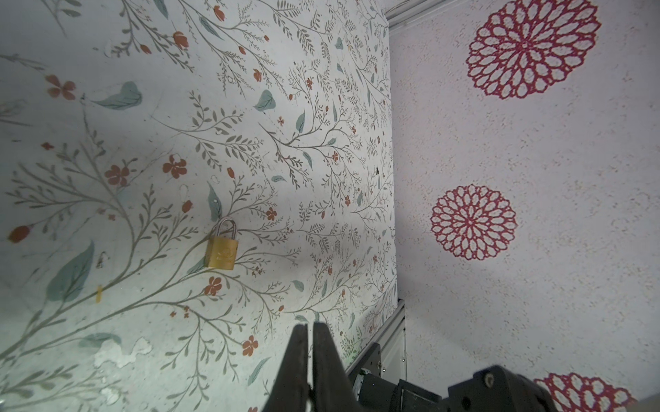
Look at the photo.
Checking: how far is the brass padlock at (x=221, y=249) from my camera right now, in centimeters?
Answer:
19.2
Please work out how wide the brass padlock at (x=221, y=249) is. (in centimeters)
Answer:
2.4
